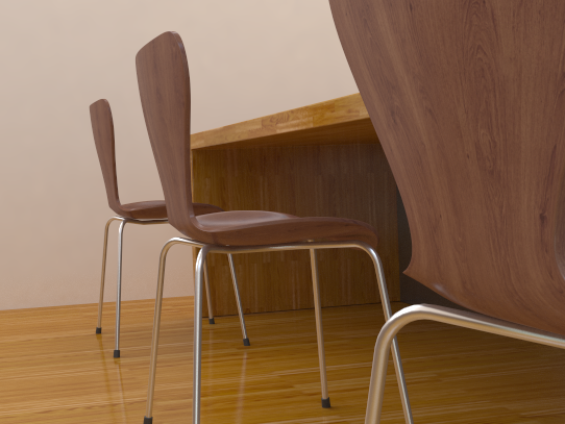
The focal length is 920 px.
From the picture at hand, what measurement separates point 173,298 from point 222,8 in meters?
1.15

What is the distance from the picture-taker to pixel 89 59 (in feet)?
11.4

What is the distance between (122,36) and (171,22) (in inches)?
7.9

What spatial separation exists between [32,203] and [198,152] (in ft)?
2.60

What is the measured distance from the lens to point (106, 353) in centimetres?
248

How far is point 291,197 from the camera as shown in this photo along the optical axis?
3.13m

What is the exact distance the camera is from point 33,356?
2.47 metres

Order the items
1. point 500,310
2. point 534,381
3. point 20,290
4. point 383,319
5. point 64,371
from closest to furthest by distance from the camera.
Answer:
point 500,310
point 534,381
point 64,371
point 383,319
point 20,290

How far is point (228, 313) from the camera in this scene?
308 centimetres

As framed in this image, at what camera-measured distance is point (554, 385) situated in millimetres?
1973

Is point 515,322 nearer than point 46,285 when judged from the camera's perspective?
Yes

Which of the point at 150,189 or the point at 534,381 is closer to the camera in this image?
the point at 534,381

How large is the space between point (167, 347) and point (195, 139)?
73cm

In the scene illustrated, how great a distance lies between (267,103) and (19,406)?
2.04 m

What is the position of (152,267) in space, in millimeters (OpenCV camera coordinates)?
(-507, 216, 3579)

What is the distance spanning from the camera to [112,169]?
2.49 meters

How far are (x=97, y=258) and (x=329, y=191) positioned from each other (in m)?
0.97

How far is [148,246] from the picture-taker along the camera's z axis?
3573 millimetres

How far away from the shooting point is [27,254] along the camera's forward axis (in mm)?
3430

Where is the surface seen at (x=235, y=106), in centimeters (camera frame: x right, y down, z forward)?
(-19, -42, 366)

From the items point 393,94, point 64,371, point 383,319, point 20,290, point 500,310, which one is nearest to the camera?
point 500,310

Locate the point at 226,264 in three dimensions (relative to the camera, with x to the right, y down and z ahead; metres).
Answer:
(-0.19, 0.17, 3.07)

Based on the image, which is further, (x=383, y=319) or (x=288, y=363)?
(x=383, y=319)
